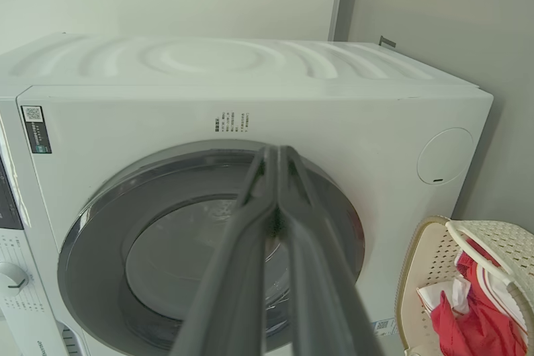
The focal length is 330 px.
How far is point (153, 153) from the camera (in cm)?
43.7
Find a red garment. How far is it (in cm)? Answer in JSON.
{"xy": [481, 342], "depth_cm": 43.6}
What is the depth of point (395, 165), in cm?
48.9
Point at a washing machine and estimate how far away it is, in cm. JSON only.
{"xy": [99, 131], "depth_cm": 40.9}
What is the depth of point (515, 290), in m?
0.357
